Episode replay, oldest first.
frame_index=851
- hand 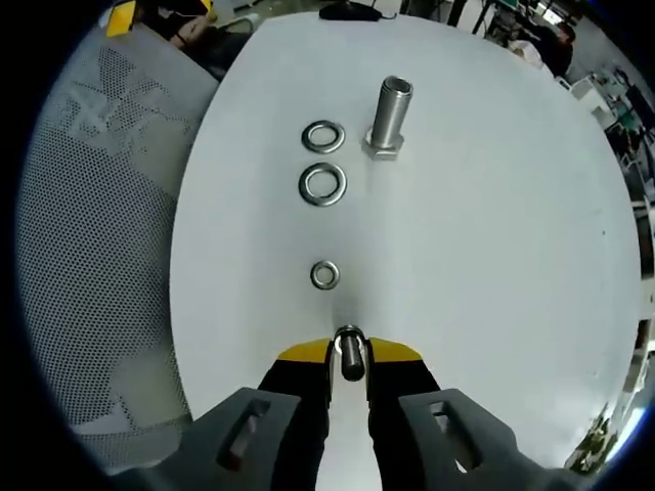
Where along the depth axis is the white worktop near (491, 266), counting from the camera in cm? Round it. About 14 centimeters.
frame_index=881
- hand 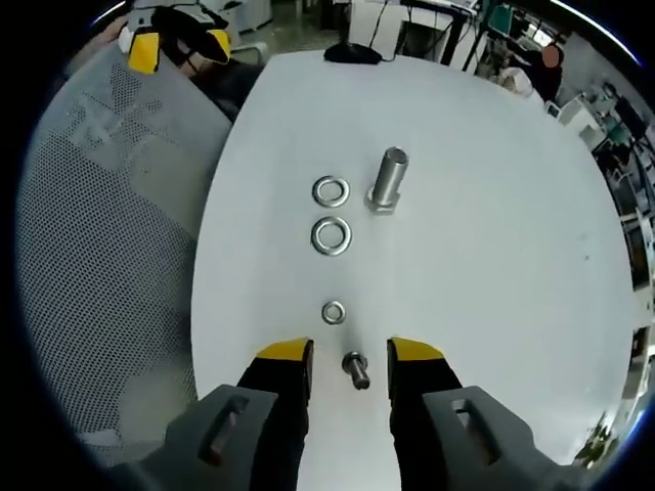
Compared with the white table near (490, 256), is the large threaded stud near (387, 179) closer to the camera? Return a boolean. True
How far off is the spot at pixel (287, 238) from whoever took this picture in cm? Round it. About 19 centimeters.
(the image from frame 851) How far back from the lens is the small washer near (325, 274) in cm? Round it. About 14 centimeters.
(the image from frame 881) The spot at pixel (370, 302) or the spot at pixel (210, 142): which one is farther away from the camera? The spot at pixel (210, 142).
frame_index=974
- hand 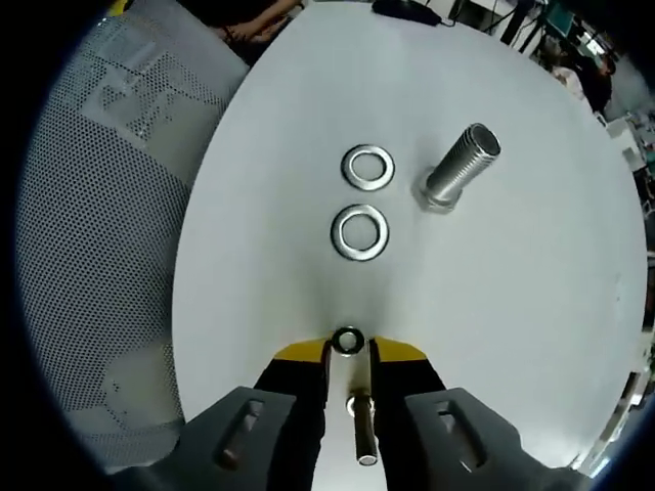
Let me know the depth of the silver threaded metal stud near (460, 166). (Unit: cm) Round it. About 9 centimeters.
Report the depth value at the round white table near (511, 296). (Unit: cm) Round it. About 12 centimeters.
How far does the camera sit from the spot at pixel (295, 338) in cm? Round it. About 13 centimeters.
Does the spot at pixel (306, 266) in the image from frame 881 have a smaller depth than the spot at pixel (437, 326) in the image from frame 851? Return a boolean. False
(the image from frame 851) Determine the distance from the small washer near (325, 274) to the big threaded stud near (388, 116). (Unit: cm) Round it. About 11 centimeters.
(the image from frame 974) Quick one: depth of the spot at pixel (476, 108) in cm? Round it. About 15 centimeters.
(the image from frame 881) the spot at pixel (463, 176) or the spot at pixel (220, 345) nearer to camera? The spot at pixel (220, 345).
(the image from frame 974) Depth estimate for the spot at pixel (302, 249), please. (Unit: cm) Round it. About 13 centimeters.
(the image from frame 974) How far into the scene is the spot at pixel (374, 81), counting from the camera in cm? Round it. About 16 centimeters.
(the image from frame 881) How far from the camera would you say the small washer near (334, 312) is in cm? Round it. About 17 centimeters.
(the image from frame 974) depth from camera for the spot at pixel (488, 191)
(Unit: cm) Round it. About 14 centimeters.
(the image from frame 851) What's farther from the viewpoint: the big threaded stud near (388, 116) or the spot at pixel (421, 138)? The spot at pixel (421, 138).
